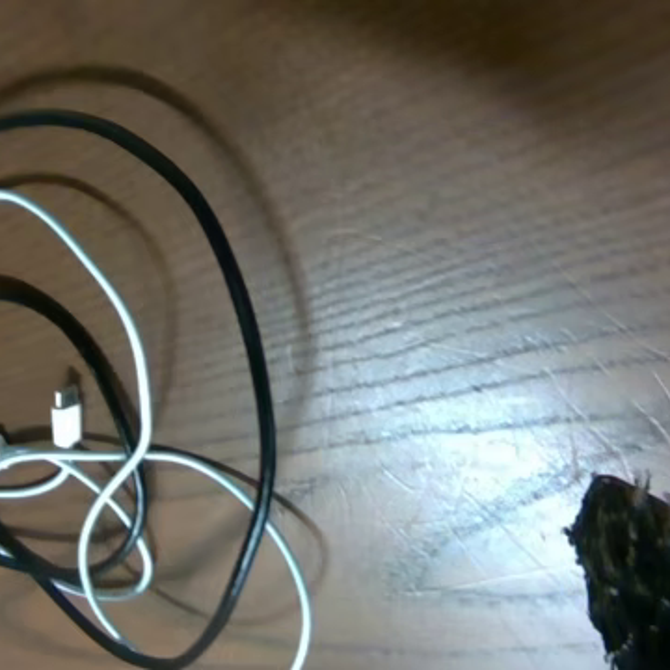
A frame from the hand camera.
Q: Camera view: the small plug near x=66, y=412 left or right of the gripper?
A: left
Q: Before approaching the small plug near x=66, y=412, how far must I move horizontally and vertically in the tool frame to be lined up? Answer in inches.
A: 2.7in to the left, then 1.7in down
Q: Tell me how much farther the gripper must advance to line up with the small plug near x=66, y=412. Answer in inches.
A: 4.3in
